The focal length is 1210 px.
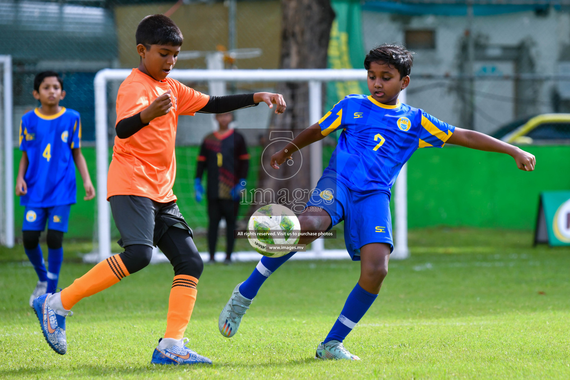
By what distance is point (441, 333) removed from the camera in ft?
25.2

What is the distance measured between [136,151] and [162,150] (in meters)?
0.18

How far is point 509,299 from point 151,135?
511 cm

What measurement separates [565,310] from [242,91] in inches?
569

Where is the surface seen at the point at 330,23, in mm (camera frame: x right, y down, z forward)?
(737, -2703, 19625)

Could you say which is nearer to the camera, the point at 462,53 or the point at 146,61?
the point at 146,61

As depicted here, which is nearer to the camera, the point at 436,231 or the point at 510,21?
the point at 436,231

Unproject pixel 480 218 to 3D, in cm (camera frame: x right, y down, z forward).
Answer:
(365, 54, 2266)

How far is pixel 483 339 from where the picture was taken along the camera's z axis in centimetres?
723

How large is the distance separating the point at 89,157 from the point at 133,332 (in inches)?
517

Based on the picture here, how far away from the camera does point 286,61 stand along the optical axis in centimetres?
1981

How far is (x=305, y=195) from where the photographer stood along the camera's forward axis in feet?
59.1

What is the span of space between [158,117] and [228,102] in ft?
2.91

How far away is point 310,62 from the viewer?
64.1 ft

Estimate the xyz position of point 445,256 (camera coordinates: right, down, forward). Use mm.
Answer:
(2197, 907, 16578)

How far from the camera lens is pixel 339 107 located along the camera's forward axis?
6895mm

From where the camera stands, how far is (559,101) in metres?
32.6

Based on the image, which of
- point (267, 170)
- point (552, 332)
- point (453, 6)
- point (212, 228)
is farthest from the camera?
point (453, 6)

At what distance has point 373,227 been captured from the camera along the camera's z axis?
635cm

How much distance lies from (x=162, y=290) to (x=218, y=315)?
2.42m

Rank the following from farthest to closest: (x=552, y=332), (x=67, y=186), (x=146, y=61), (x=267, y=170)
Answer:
(x=267, y=170) → (x=67, y=186) → (x=552, y=332) → (x=146, y=61)

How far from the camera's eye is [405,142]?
22.3 feet

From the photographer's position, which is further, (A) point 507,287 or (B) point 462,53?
(B) point 462,53
